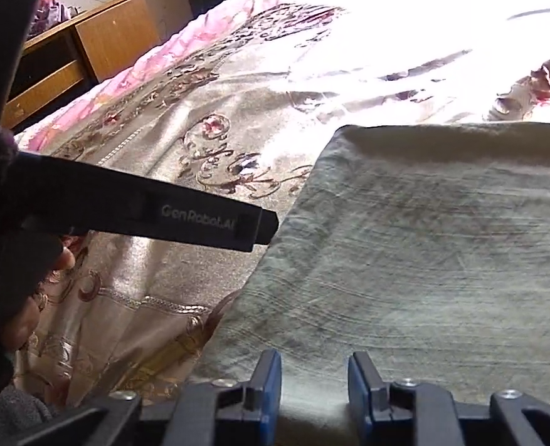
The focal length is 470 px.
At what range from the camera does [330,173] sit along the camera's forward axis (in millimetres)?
258

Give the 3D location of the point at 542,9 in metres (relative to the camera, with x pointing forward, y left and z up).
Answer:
(0.554, -0.382, 0.322)

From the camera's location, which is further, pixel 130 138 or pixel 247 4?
pixel 247 4

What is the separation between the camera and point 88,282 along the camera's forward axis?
0.324 metres

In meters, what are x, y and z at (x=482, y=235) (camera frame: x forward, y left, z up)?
(0.208, -0.099, -0.005)

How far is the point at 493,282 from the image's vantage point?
0.609 ft

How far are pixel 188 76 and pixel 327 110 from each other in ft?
0.974

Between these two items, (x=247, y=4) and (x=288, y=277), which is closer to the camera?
(x=288, y=277)

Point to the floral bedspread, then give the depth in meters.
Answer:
[441,38], 0.532 meters

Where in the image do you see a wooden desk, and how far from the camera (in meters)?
[108,31], 1.371 meters

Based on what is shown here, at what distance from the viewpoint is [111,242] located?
0.342 metres

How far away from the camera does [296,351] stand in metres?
0.182

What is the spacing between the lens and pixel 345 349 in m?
0.182

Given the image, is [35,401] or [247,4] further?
[247,4]

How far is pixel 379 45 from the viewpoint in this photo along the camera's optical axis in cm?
55.4

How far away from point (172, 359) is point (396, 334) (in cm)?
12.9

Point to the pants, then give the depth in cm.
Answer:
(466,269), 19.7 cm

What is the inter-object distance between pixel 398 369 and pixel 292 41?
0.594 m

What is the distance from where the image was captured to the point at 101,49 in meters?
1.355

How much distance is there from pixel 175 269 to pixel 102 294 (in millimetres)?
62
